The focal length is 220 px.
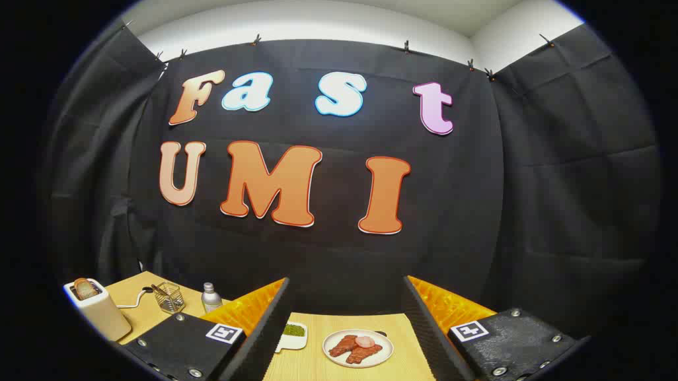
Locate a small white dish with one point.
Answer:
(292, 340)

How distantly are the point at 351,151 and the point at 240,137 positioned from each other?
1.378 ft

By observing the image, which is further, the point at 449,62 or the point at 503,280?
the point at 449,62

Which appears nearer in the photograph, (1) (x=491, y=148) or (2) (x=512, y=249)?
(2) (x=512, y=249)

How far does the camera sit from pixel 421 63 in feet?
2.535

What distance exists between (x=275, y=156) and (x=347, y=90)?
0.394m

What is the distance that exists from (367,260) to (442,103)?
2.536 ft

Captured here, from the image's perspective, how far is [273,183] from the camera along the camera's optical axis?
722mm

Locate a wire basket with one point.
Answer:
(170, 296)

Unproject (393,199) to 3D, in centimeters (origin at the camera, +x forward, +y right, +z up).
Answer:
(72.4, 18.6, -3.6)

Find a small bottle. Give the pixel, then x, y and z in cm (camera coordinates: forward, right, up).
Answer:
[211,298], at (45.1, -35.8, -33.8)

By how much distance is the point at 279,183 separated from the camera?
722mm

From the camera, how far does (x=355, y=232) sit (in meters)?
0.716

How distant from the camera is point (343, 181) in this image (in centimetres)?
72.8

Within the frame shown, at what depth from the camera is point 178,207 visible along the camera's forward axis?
0.716 m

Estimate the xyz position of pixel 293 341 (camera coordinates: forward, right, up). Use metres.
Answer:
(0.459, -0.135, -0.488)

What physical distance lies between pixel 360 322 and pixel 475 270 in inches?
20.49

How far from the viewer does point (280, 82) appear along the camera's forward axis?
750 millimetres

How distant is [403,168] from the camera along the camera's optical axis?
73.1cm
